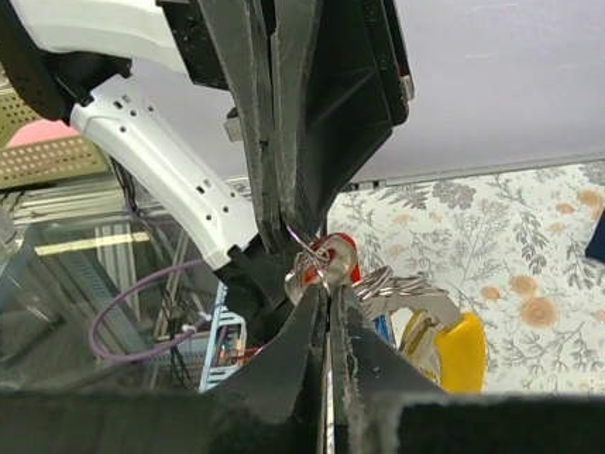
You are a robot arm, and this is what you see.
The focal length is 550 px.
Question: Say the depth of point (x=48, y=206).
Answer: Close to 0.919 metres.

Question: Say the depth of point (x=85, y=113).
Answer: Close to 0.489 metres.

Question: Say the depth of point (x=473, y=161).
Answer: Close to 0.838 metres.

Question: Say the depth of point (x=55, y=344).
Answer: Close to 0.701 metres.

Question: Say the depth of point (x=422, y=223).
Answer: Close to 0.720 metres.

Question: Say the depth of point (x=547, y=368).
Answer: Close to 0.536 metres.

